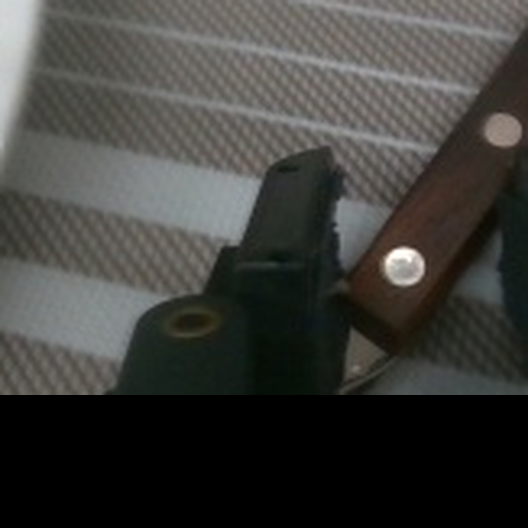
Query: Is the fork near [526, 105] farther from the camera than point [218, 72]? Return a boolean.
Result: false
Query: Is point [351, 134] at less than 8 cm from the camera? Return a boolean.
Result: false
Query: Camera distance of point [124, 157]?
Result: about 12.4 cm
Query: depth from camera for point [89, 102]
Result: about 12.9 cm
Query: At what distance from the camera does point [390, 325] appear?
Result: about 9.4 cm
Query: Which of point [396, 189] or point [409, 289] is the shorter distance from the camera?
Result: point [409, 289]
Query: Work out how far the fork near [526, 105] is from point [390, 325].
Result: about 3.7 cm
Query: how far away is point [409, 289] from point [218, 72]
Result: about 5.7 cm
